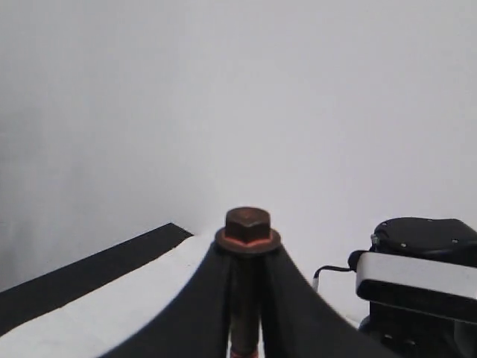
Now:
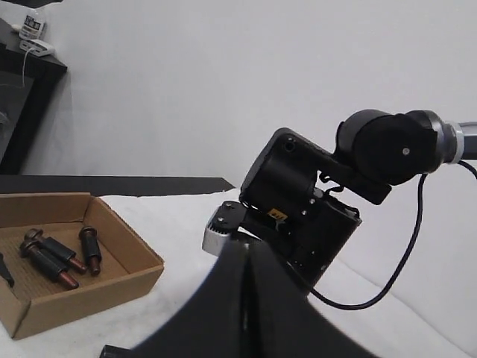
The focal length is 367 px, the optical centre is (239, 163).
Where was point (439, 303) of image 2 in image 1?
hidden
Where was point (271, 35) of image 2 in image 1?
[194, 56]
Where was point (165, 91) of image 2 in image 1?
[86, 130]
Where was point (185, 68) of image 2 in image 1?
[104, 102]
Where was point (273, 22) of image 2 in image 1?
[193, 41]
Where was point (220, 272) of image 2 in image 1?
on the gripper
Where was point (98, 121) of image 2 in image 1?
[17, 172]
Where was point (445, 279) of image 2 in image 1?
hidden
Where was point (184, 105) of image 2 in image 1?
[111, 144]
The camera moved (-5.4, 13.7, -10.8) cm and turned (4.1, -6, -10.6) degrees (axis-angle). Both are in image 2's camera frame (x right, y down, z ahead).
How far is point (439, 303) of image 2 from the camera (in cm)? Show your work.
Same point in image 1: hidden, so can't triangulate
Estimated depth: about 73.0 cm
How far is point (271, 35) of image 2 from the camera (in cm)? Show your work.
Same point in image 1: (194, 56)
Lens distortion: small
With the camera's turn undone = (194, 56) rotated by (-4.1, 6, 10.6) degrees = (250, 81)
Parallax in y = 81 - 35 = 46 px
Pixels from centre = 81 - 163 = -82 px
Depth = (focal length * move down - pixels from centre * move ahead) / parallax = (367 * 13.7 - (-82) * (-10.8)) / 46 = (5027.9 - 885.6) / 46 = 4142.3 / 46 = 90.0 cm
